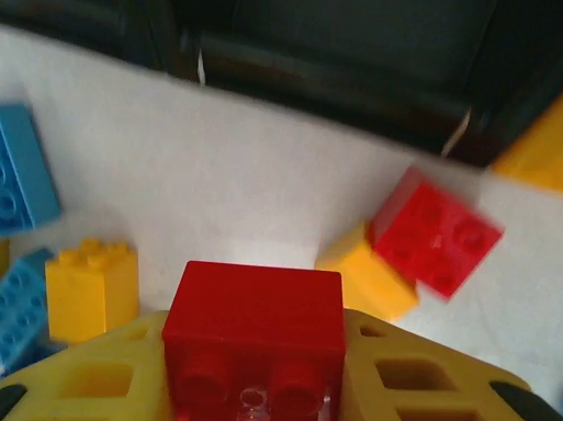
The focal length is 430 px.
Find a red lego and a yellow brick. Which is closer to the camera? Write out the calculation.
Red lego: pixel (254, 336), depth ≈ 7.0 cm
Yellow brick: pixel (92, 277), depth ≈ 19.6 cm
Depths: 7.0 < 19.6
Closer: red lego
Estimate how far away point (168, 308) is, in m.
0.23
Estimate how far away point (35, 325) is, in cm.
22.6
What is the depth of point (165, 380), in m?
0.07
